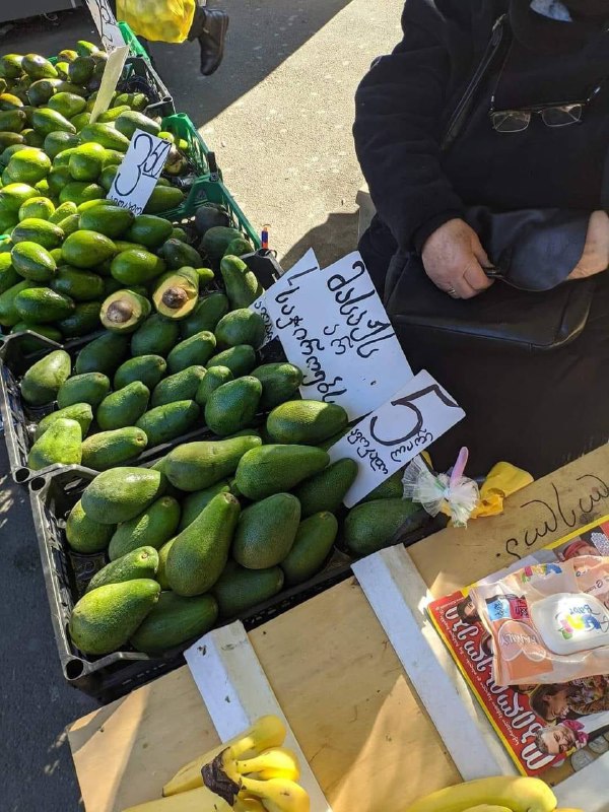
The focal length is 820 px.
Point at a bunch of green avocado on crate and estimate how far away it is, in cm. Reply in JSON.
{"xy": [221, 523], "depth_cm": 85.7}
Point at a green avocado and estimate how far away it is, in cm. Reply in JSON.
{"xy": [203, 547], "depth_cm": 84.1}
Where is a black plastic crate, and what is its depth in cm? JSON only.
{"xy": [79, 573], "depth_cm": 93.8}
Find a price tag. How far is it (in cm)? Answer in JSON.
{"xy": [339, 335], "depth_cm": 106.0}
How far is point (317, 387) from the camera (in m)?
1.053
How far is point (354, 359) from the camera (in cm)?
103.7
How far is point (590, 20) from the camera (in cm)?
90.5
